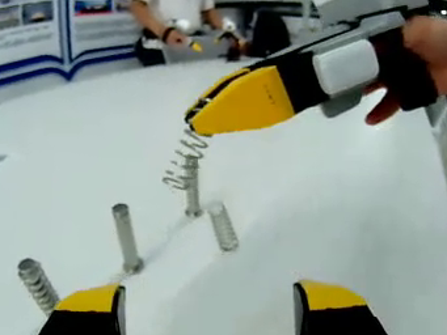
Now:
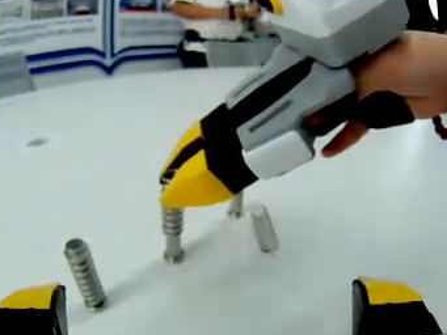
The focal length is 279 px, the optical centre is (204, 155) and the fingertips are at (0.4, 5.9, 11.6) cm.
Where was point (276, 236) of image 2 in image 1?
[236, 234]
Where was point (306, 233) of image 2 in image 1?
[268, 226]
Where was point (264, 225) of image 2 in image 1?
[222, 223]
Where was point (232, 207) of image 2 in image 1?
[189, 206]
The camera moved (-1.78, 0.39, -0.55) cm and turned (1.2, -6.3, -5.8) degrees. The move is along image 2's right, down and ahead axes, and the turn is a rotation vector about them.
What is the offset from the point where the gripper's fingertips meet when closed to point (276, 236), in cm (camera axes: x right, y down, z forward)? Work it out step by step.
Match in image 1: (236, 234)
Lens distortion: too large to triangulate
Depth by eye ≈ 23.6 cm
Right of the camera ≈ 6.5 cm
Down from the camera ≈ 7.3 cm
Offset = (right, down, depth) - fingertips = (6.5, 7.3, 23.6) - (0.4, 5.9, 11.6) = (6.1, 1.4, 12.0) cm
If I closed now, would that point be between the fingertips? no
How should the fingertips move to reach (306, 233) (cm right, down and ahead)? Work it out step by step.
Match in image 1: (268, 226)
Lens distortion: too large to triangulate
Depth by eye ≈ 24.2 cm
Right of the camera ≈ 9.5 cm
Down from the camera ≈ 7.3 cm
Offset = (right, down, depth) - fingertips = (9.5, 7.3, 24.2) - (0.4, 5.9, 11.6) = (9.1, 1.4, 12.6) cm
If I closed now, would that point be between the fingertips? no
